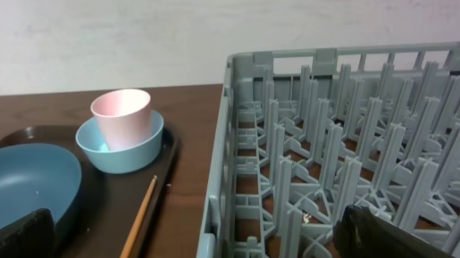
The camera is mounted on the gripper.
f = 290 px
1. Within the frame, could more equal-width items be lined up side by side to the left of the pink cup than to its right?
no
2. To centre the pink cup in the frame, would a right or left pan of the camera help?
left
